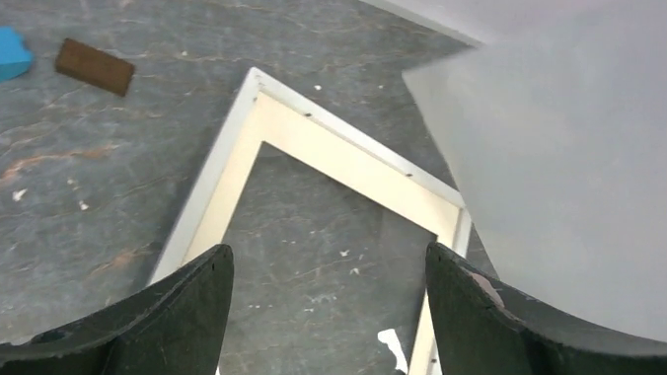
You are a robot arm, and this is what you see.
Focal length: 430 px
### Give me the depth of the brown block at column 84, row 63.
38.1 cm

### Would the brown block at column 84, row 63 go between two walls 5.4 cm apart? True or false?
true

